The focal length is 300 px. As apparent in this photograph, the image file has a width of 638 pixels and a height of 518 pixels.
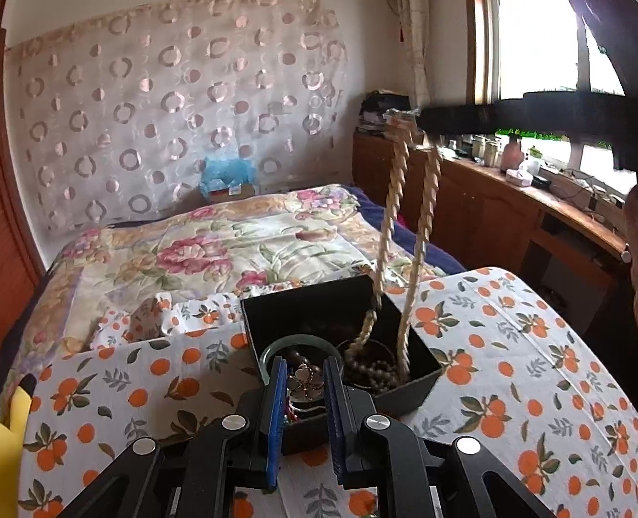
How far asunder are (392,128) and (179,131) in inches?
54.23

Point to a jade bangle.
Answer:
(301,341)

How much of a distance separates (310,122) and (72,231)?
1.859 meters

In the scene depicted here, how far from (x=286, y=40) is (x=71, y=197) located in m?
1.778

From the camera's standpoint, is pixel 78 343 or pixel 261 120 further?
pixel 261 120

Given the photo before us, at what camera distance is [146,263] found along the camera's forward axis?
94.0 centimetres

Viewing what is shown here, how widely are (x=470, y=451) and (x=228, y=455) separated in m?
0.065

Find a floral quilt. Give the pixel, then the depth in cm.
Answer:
[234,245], 103.3 cm

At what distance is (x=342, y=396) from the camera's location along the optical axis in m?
0.088

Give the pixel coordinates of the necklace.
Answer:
[421, 236]

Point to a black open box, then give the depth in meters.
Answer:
(407,389), 0.185 meters

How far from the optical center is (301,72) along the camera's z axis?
174.5 cm

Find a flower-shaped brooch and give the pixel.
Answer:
(304,379)

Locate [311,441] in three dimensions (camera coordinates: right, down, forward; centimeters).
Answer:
(-0.4, 12.7, 17.8)

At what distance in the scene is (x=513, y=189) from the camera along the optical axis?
110.7cm

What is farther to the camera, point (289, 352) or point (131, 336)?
point (131, 336)

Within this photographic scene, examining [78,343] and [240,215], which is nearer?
[78,343]

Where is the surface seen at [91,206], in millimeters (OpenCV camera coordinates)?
(-1523, -407, 1537)

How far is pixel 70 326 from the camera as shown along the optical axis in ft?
1.890

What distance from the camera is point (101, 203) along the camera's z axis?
157.3 cm

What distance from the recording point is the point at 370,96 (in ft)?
6.416

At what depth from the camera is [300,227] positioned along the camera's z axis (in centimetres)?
116.3

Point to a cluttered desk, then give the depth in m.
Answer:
[546,188], 1.171 m
